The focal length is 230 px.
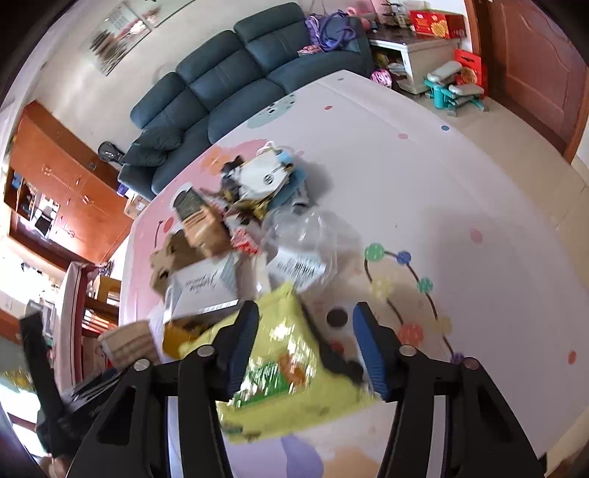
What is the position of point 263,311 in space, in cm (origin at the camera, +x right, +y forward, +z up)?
(-2.9, 15.9, -4.3)

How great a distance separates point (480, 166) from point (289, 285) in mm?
239

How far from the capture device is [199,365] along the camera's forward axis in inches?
2.61

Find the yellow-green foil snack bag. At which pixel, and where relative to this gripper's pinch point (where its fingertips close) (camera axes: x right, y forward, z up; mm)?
(279,353), offset (-17, 17, -33)

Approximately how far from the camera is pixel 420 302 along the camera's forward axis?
162mm

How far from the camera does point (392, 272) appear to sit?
0.591ft

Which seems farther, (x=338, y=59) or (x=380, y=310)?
(x=338, y=59)

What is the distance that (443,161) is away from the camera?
20.1 centimetres

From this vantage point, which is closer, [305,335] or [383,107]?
[305,335]

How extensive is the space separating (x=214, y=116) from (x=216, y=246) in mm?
1627

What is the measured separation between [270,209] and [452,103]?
67.76 inches

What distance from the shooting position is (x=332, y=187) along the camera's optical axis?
9.33 inches

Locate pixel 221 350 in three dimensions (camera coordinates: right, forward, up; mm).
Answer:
(-31, 78, -38)

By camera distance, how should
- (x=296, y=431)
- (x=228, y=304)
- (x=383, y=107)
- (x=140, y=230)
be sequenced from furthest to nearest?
1. (x=140, y=230)
2. (x=383, y=107)
3. (x=228, y=304)
4. (x=296, y=431)

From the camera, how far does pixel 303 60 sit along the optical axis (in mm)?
1198

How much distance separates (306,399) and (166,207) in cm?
39.0

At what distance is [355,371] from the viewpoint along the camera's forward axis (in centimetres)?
15.1

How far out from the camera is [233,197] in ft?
0.646
